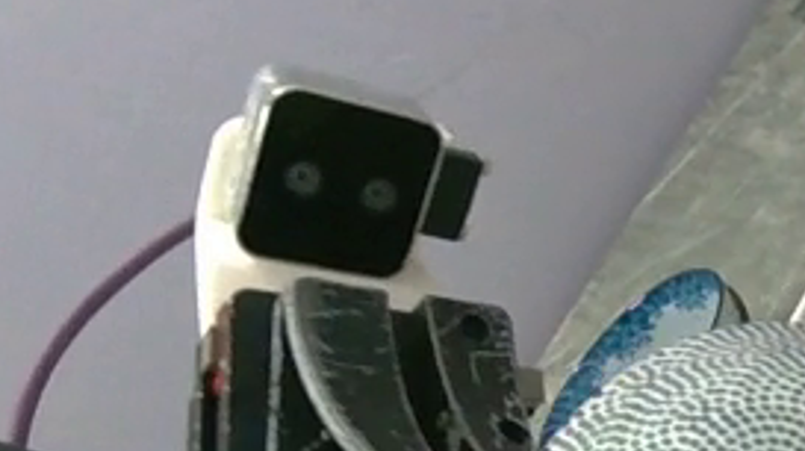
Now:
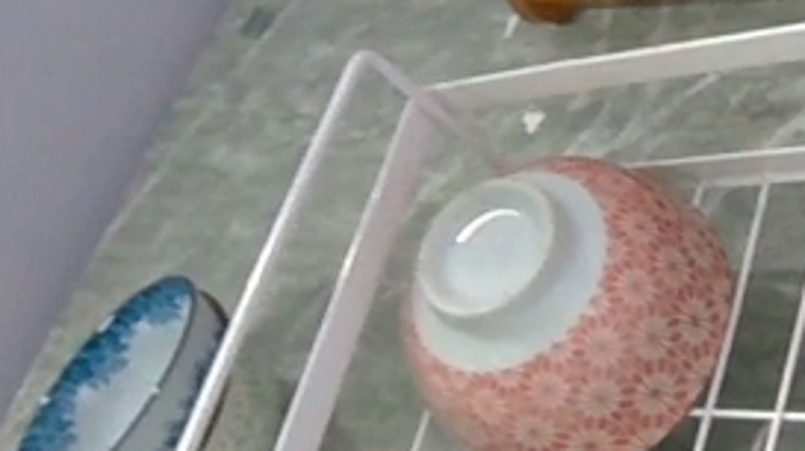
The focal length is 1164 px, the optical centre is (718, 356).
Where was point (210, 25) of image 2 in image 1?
[761, 3]
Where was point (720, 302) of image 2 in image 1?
out of view
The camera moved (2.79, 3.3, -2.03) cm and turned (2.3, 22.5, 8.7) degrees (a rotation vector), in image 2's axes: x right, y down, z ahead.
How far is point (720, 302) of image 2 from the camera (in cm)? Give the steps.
In image 1: out of view, so can't triangulate
Estimated depth ≈ 37.2 cm
